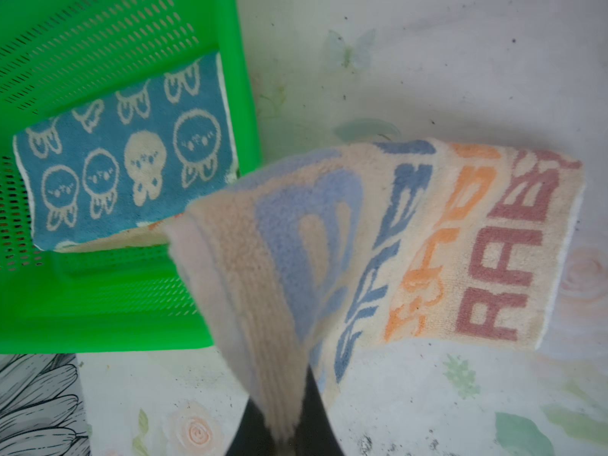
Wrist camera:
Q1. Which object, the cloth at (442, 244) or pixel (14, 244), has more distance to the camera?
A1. pixel (14, 244)

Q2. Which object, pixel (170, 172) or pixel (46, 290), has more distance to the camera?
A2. pixel (46, 290)

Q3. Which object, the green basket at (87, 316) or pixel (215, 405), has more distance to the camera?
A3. pixel (215, 405)

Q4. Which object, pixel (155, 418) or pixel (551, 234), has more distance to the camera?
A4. pixel (155, 418)

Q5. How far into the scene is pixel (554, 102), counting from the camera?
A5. 7.6 in

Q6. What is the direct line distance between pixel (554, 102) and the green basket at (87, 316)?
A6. 15.8 in

